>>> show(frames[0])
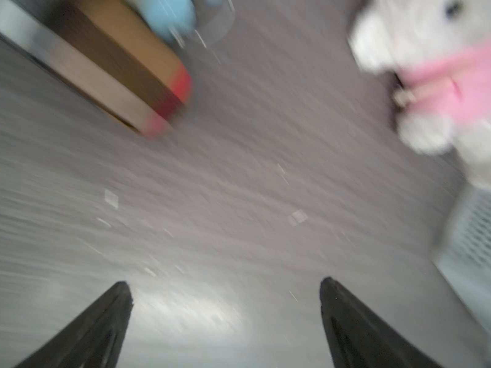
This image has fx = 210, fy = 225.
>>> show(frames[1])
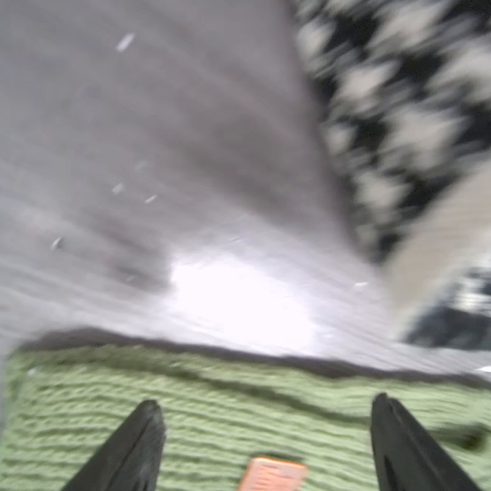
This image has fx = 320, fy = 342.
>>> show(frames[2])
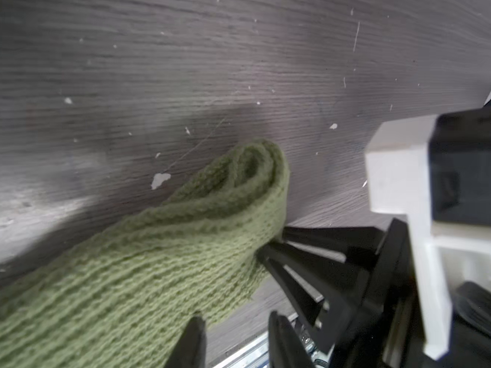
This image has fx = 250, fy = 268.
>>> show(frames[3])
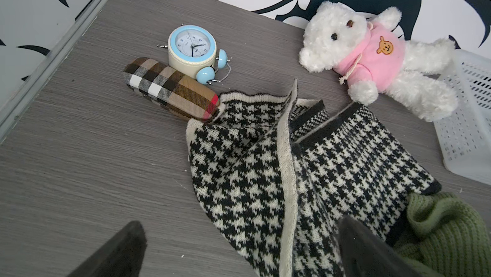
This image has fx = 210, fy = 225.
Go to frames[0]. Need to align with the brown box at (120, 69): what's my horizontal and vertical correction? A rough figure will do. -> Left: 0.06 meters; up: 0.09 meters.
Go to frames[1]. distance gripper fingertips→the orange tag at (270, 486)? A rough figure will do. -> 0.10 meters.
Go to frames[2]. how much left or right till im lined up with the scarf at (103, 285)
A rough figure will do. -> Left: 0.06 meters.
